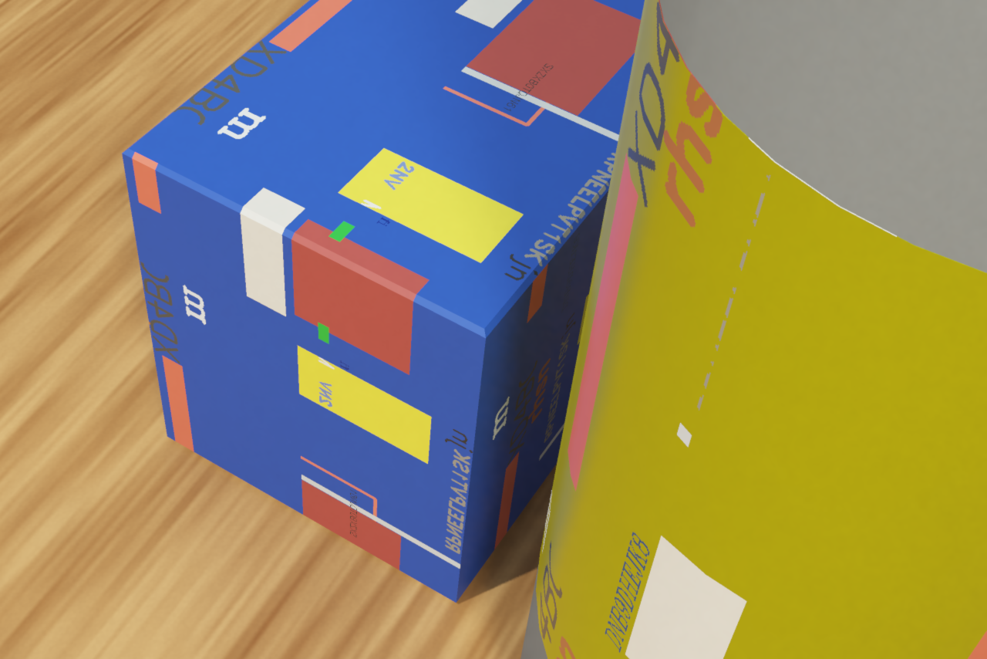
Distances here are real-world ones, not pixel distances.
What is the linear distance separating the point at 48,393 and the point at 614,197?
0.17 meters

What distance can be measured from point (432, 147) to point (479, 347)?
39 millimetres

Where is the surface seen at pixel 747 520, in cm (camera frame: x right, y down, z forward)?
(2.6, 2.0, 14.5)

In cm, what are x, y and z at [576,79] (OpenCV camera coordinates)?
(1.4, -4.2, 24.0)

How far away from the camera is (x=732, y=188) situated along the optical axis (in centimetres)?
12.2

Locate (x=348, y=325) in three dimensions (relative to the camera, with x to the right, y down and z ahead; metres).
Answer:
(-0.022, -0.001, 0.218)

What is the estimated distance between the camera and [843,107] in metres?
0.11

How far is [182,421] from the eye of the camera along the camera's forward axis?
0.880 ft

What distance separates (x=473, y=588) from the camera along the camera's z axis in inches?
10.23

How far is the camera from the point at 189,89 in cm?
34.5

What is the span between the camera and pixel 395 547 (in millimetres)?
255

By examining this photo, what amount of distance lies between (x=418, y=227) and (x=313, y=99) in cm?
3.4

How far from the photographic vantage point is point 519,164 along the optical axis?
225 millimetres

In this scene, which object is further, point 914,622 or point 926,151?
point 914,622

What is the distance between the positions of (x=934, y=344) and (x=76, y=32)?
28.8 centimetres

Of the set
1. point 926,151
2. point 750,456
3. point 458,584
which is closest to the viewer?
point 926,151

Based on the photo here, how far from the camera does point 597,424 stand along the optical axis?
0.17 m

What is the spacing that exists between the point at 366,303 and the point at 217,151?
0.116 feet

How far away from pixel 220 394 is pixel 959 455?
0.516 ft

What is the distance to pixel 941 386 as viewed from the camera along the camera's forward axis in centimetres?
11.9

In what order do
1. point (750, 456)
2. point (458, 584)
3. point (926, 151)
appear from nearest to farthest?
point (926, 151)
point (750, 456)
point (458, 584)

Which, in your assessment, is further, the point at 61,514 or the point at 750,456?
the point at 61,514

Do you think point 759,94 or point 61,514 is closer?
point 759,94
